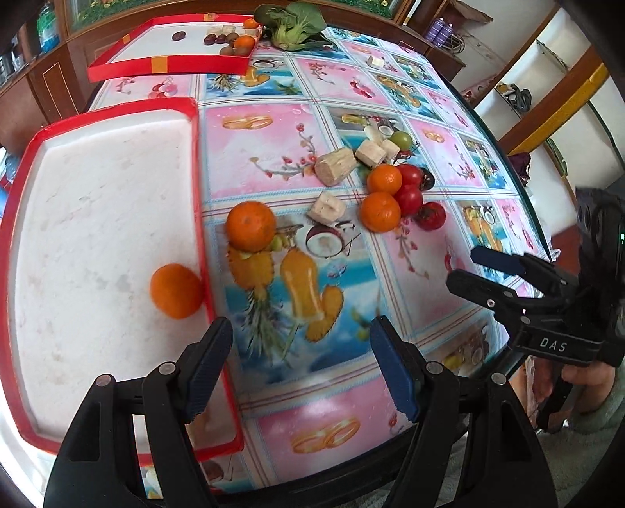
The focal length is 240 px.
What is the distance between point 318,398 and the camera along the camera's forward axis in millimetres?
153

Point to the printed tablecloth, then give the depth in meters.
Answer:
[390,97], 0.317 meters

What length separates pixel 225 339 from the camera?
100 mm

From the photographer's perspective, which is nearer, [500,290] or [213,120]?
[500,290]

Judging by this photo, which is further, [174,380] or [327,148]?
[327,148]

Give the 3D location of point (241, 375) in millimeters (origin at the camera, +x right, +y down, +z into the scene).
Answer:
(-40, 82, 148)

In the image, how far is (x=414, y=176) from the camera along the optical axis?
217mm

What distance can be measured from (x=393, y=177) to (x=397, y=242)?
0.06 metres

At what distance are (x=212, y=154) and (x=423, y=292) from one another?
237mm

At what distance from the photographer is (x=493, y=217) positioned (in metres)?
0.29

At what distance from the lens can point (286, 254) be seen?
0.19 metres

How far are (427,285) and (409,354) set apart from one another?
153mm

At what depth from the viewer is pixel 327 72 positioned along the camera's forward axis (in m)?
0.30

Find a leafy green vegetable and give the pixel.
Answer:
(291, 25)

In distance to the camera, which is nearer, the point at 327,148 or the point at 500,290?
the point at 500,290

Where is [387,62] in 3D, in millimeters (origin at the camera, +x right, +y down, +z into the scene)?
(203, -449, 396)

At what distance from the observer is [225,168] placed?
199 mm

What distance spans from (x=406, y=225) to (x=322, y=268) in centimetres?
10.6

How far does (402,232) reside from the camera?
222mm
